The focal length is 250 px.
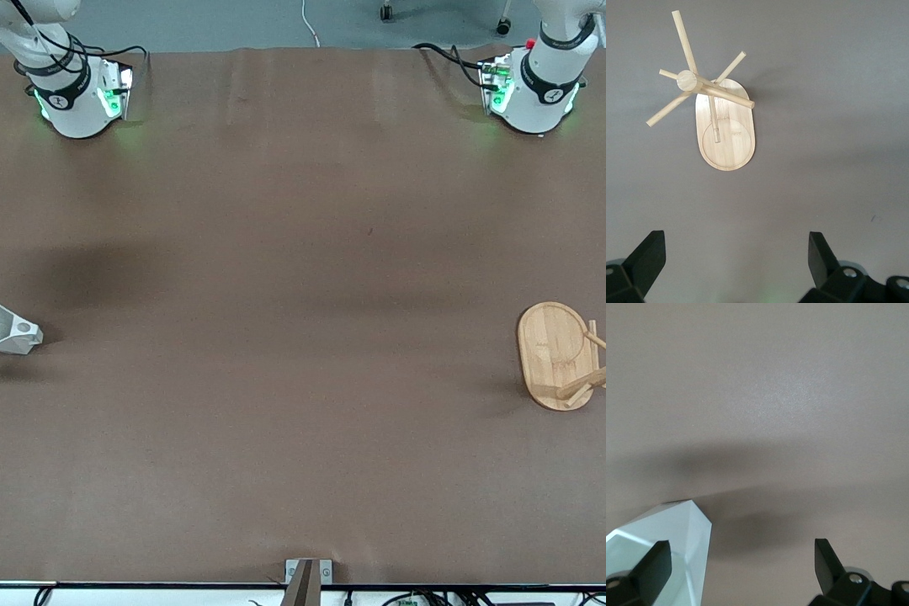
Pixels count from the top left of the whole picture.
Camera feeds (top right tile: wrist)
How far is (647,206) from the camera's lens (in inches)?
24.91

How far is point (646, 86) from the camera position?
1.889 feet

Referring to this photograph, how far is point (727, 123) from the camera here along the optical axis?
22.97 inches

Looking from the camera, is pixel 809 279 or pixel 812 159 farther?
pixel 809 279

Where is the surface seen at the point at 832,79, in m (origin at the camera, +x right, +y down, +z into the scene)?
(0.175, -0.168, 0.574)

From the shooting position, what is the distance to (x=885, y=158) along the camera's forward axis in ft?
1.995

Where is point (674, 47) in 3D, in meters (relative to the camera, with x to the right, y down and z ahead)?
(-0.190, -0.241, 0.560)

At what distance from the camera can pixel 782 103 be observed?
0.584 meters

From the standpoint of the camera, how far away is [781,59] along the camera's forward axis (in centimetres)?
56.6

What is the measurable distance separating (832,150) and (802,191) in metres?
0.126

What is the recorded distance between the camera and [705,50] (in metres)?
0.562

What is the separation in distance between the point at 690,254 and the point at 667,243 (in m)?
0.068

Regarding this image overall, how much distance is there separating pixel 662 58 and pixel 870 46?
479 millimetres

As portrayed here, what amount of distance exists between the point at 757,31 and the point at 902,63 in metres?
0.341

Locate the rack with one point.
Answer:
(718, 114)

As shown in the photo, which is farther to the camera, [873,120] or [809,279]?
[809,279]

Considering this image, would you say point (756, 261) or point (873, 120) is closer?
point (873, 120)

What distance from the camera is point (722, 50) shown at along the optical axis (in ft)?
1.843
